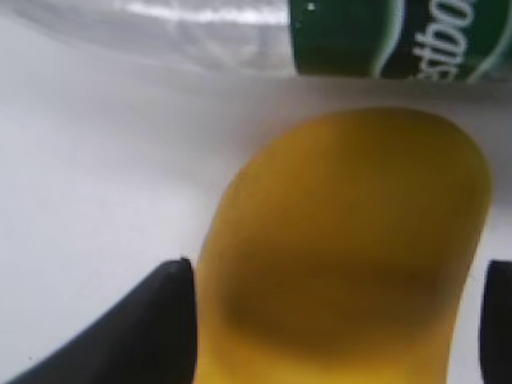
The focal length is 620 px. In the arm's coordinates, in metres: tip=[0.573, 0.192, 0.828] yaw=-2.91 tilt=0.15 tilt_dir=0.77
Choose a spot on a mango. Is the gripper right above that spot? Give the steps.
Mango: pixel (348, 239)
Spot straight below the gripper: (342, 256)
Gap right in the picture ~ 0.001 m
Gap up in the picture ~ 0.003 m
Picture right, in the arm's axes = (cos(yaw), sin(yaw)) = (cos(-2.91), sin(-2.91)) = (-0.973, -0.230)
Picture up, in the arm's axes = (-sin(yaw), cos(yaw)) = (0.230, -0.973)
Move = gap right * picture right + gap up * picture up = 0.001 * (-0.973, -0.230) + 0.003 * (0.230, -0.973) = (0.000, -0.003) m
Goal = tip + move = (0.573, 0.192) + (0.000, -0.003) = (0.573, 0.189) m
Distance to move = sqrt(0.000**2 + (-0.003)**2) = 0.003 m
Lined up (within 0.02 m)? 0.003 < 0.02, so yes
